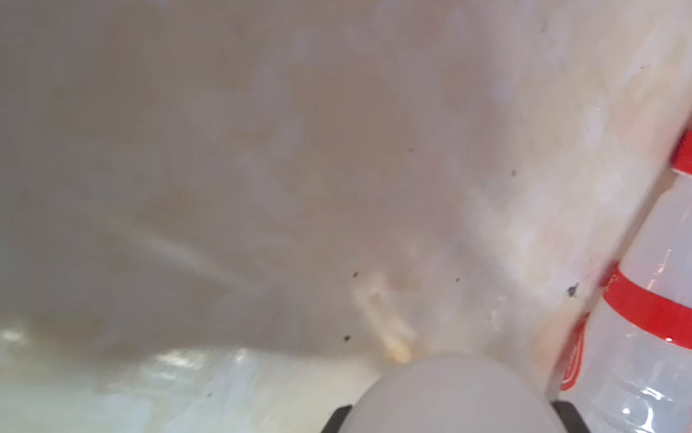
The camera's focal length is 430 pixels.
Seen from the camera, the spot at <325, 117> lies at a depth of 78 mm.
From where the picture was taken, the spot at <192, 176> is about 74 mm away.
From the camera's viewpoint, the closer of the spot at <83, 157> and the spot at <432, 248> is the spot at <83, 157>.
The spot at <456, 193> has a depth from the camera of 103 mm.
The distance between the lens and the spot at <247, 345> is 97 mm.
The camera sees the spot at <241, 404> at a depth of 105 mm.
